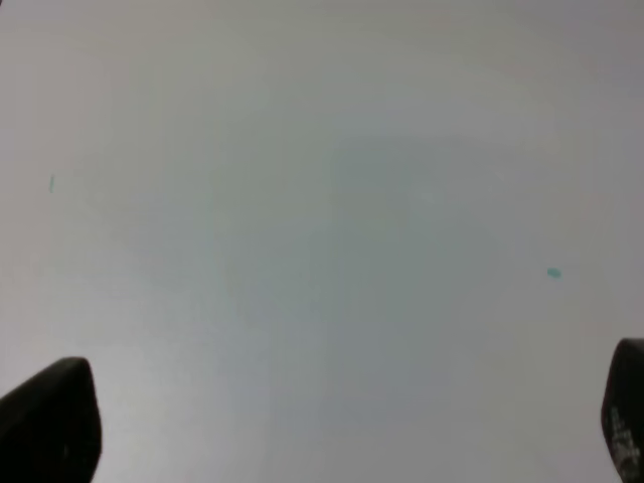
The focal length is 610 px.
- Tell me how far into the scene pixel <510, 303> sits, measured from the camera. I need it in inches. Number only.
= 14.9
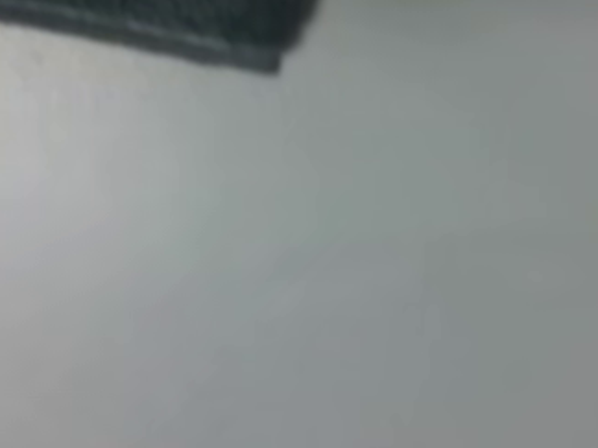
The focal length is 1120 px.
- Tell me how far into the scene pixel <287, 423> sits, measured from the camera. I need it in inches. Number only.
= 10.5
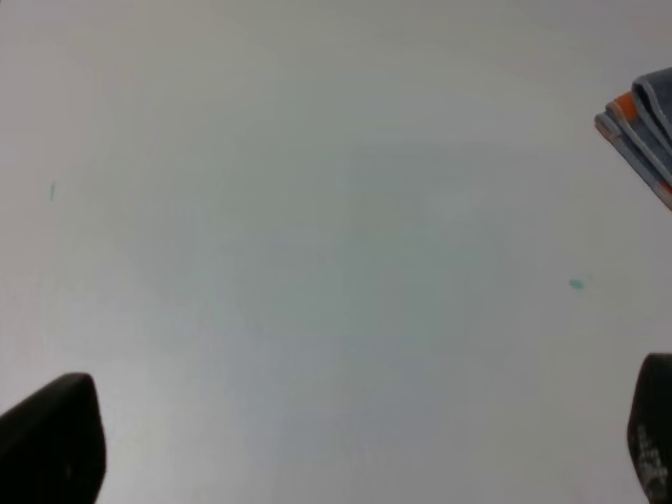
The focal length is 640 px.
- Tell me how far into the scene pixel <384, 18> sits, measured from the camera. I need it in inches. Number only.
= 19.7
